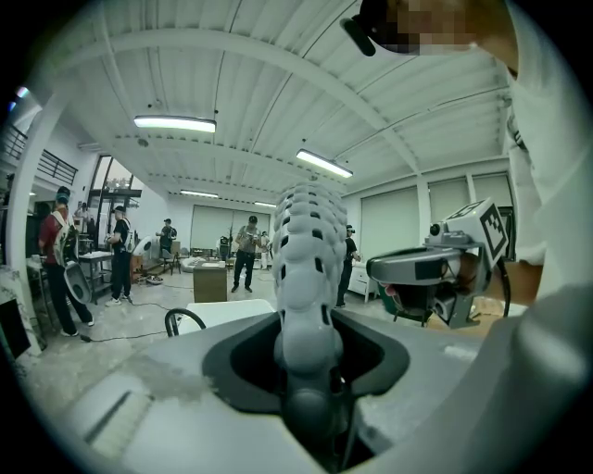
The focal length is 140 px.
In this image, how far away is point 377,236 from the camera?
10.111ft

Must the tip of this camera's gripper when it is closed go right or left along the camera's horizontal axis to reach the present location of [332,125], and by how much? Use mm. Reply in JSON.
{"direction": "right", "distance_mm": 443}

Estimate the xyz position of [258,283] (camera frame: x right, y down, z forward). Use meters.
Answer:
(-1.128, 1.184, 3.621)

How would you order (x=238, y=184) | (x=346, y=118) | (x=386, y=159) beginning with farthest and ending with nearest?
(x=238, y=184) > (x=386, y=159) > (x=346, y=118)

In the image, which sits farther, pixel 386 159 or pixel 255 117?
pixel 386 159

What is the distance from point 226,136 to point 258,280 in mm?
3537

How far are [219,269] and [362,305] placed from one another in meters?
2.583

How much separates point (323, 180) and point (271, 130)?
5.612ft

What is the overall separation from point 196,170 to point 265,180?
183.4cm

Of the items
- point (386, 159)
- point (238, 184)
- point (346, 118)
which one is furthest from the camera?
point (238, 184)

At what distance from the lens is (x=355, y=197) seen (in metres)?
3.596

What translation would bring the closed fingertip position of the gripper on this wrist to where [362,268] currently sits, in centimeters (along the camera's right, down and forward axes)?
(130.2, 55.0, 265.5)

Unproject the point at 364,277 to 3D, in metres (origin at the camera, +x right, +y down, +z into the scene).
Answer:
(1.337, 0.772, 2.714)

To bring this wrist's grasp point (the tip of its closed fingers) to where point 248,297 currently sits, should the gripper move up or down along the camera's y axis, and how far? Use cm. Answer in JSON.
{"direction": "down", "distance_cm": 111.8}

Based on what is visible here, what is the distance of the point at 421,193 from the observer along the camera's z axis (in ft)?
6.942

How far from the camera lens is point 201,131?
1634mm

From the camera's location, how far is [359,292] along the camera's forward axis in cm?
278.4

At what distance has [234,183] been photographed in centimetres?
378.1

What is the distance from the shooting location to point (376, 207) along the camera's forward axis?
3.121 m

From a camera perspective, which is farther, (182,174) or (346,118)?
(182,174)

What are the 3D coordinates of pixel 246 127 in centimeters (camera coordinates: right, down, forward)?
(-81.8, -170.5, 168.1)

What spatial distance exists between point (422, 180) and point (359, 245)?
82.66 inches

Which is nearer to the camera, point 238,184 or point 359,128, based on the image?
point 359,128

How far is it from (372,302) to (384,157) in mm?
2857

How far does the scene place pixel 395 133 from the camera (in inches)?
58.71

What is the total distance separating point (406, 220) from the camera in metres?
2.515

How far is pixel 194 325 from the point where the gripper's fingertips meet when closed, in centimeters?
110.0
